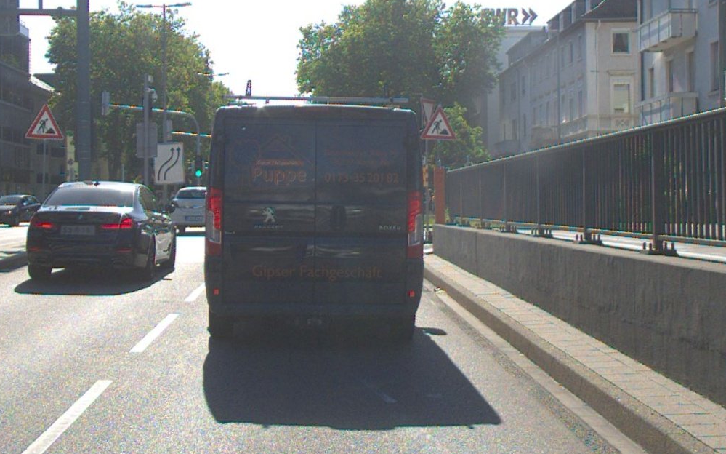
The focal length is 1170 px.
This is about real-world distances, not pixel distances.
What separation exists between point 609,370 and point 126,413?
3485 millimetres

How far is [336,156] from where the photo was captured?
34.4 feet

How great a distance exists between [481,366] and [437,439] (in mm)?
2852

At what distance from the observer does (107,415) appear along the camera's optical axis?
7796 millimetres

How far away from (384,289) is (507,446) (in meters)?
3.61

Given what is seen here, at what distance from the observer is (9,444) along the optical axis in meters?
6.60

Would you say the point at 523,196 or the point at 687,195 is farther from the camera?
the point at 523,196

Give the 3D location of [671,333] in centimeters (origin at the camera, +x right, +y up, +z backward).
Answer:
(217, -71, -835)

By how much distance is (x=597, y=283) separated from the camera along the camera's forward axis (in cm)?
1044

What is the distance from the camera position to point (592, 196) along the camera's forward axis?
11951 mm

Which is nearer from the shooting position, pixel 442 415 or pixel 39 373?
pixel 442 415

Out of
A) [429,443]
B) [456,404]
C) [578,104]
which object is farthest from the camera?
[578,104]

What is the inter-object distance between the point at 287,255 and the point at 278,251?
0.09 m

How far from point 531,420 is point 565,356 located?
1.89 m

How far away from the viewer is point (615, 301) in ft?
32.4

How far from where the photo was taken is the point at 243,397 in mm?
8414

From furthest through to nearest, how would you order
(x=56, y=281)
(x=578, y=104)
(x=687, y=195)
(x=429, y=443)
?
(x=578, y=104) → (x=56, y=281) → (x=687, y=195) → (x=429, y=443)

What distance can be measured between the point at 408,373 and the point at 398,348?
4.83 feet

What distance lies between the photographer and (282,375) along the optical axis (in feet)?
30.5

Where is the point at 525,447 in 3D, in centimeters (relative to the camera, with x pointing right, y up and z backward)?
(94, -122, -692)

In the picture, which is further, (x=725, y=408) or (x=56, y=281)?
(x=56, y=281)

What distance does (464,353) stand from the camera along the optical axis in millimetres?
10677

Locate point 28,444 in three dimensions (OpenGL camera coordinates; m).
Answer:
(-1.90, -1.18, -6.70)
